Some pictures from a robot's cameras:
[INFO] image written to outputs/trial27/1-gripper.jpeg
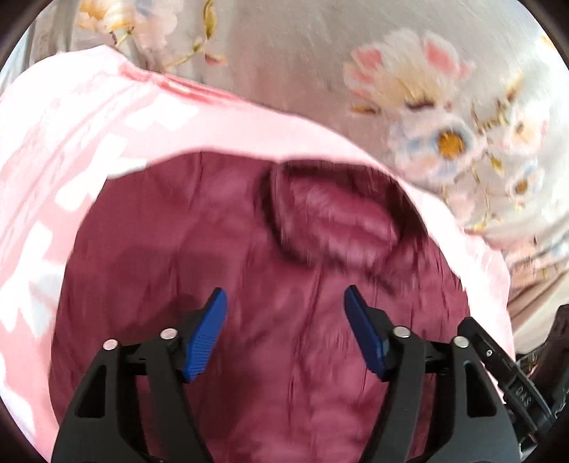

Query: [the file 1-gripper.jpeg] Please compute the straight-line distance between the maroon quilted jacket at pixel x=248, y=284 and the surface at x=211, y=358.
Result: 6.8 cm.
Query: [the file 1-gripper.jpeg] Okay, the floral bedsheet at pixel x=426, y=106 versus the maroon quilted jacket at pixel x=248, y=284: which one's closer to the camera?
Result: The maroon quilted jacket.
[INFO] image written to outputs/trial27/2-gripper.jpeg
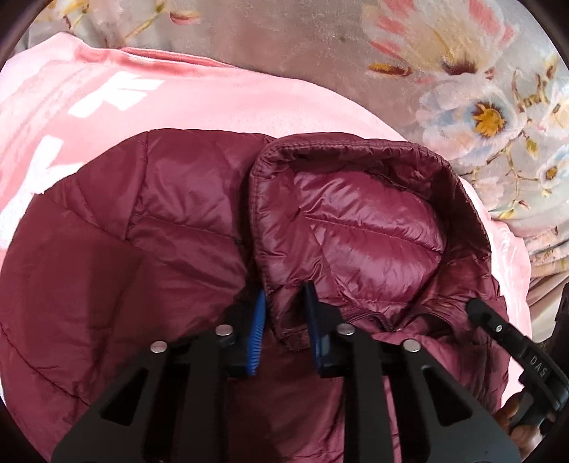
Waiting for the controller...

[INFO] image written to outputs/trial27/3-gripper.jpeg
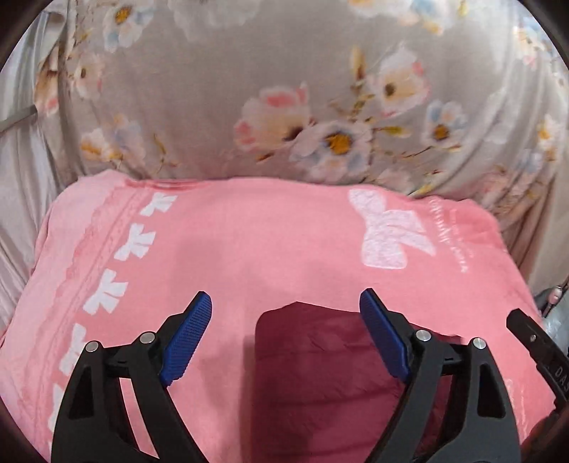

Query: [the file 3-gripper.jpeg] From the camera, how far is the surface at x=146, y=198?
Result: 54.6 cm.
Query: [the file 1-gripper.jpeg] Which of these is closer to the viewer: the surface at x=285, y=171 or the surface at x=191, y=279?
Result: The surface at x=191, y=279.
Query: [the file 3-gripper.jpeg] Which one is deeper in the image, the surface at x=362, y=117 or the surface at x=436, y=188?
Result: The surface at x=436, y=188.
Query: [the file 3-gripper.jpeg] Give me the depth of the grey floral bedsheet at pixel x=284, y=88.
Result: 39.4 cm.
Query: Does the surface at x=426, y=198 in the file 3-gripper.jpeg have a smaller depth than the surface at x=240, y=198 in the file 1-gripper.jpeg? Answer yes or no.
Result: No.
